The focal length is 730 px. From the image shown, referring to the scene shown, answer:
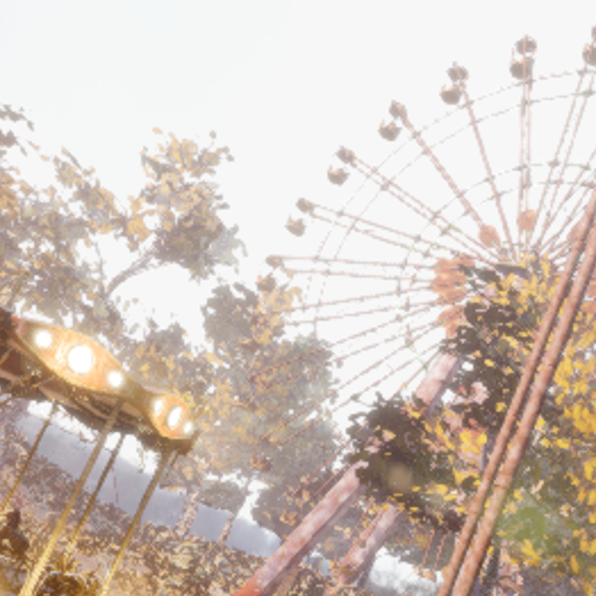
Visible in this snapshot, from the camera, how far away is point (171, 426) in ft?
37.6

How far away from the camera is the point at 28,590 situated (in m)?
9.69

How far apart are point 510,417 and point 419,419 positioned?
21.1 metres

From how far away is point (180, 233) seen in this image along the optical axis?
67.2m

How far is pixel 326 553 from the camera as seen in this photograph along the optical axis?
67.7 meters

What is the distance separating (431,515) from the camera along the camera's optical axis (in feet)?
102

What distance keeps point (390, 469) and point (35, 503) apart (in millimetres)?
34365

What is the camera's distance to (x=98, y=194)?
190 ft

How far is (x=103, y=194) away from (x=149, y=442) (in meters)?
49.5

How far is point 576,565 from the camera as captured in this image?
24.4 metres

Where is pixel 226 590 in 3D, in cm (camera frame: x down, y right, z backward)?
(1978, -481, -4612)

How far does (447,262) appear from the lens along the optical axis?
53.5 meters

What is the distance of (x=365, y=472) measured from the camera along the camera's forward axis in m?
27.8

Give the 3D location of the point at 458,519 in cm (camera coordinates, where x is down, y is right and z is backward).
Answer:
(940, 676, -2898)

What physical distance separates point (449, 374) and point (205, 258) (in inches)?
1195

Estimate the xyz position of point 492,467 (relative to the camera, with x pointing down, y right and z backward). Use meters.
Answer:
(2.27, 2.57, -9.22)
